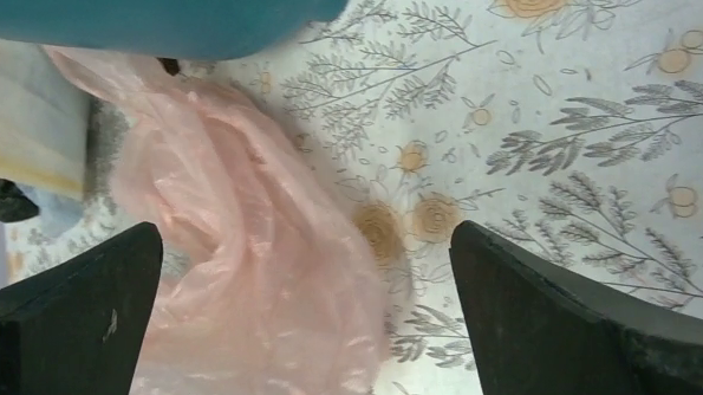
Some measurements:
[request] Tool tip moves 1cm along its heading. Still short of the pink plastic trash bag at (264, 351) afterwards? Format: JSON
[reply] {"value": true}
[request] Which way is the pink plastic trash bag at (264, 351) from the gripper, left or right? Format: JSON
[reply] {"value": "left"}
